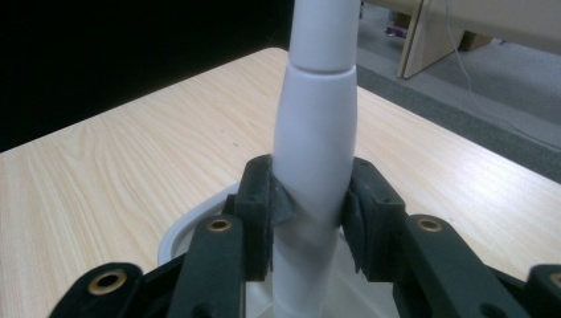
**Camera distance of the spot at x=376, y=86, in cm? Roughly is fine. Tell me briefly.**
Depth: 148 centimetres.

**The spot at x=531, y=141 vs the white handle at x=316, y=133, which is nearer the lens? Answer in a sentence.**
The white handle at x=316, y=133 is closest.

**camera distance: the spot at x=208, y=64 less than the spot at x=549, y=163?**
Yes.

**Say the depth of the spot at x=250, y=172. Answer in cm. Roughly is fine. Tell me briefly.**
Roughly 9 centimetres.

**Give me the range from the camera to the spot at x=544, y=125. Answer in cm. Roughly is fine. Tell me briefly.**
123 centimetres, roughly.

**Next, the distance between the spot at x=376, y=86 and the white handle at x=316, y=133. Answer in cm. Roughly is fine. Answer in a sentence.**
They're about 152 centimetres apart.

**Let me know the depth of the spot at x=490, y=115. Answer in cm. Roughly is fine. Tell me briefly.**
Estimated at 128 centimetres.

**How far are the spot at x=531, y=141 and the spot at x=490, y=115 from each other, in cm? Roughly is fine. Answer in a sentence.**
It comes to 19 centimetres.

